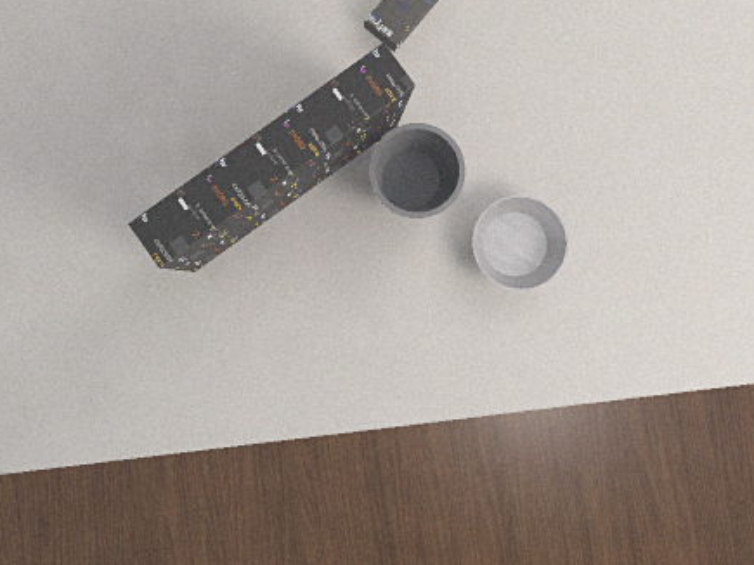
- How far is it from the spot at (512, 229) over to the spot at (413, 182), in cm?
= 9
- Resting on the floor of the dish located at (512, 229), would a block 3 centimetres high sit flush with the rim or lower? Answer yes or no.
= No
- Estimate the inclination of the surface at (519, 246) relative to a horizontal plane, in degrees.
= 0
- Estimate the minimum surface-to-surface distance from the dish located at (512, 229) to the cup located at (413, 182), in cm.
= 3
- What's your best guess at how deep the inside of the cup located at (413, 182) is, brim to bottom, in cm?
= 5
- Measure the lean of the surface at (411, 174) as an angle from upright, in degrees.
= 90
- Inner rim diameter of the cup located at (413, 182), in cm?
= 7
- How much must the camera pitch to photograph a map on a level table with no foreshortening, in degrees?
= 4
